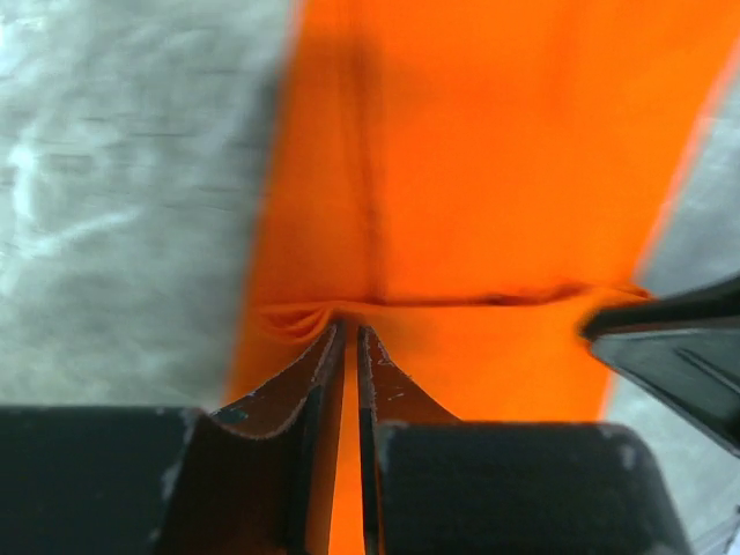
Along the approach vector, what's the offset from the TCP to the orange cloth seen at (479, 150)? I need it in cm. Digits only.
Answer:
5.9
